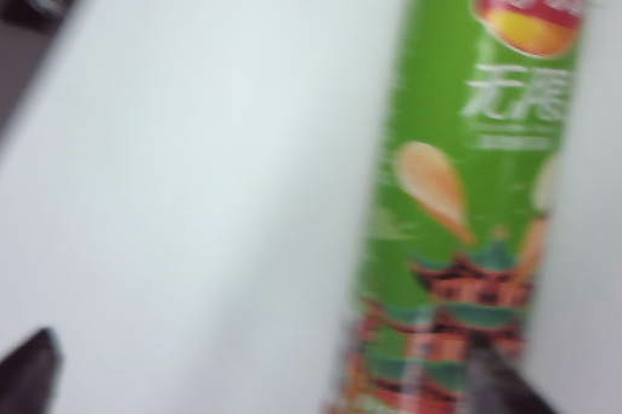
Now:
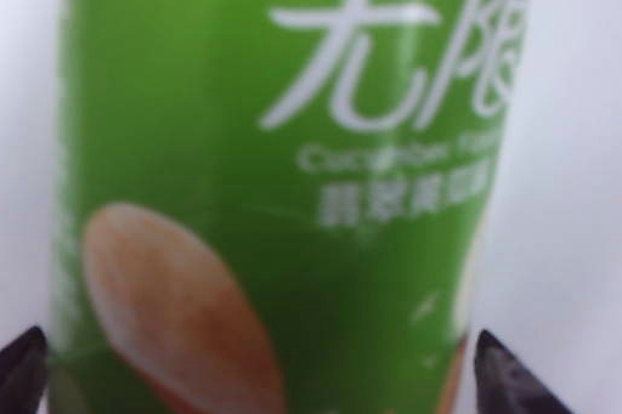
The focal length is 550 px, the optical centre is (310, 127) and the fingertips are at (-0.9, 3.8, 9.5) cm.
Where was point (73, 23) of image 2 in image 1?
[404, 89]
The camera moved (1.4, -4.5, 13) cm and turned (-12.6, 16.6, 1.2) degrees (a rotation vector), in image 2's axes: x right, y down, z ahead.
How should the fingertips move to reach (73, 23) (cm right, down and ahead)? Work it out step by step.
Match in image 1: (404, 89)
Lens distortion: small
Corrected for the turn = (404, 89) rotated by (12.6, -16.6, -1.2) degrees = (241, -37)
Parallax in x = 241 − 73 = 168 px
Pixels from centre = 241 − 310 = -69 px
Depth = (focal length × move right − pixels from centre × move ahead) ÷ parallax = (550 × 1.4 − (-69) × 13) ÷ 168 = (770 − (-897)) ÷ 168 = 1667 ÷ 168 = 9.9 cm
Right of the camera = (x − centre x) × depth ÷ focal length = (73 − 310) × 9.9 ÷ 550 = -4.3 cm
Down from the camera = (y − centre y) × depth ÷ focal length = (23 − 127) × 9.9 ÷ 550 = -1.9 cm
From the fingertips = (right, down, depth) − fingertips = (-4.3, -1.9, 9.9) − (-0.9, 3.8, 9.5) = (-3.4, -5.7, 0.4) cm
Would closing now pinch that exact spot? no
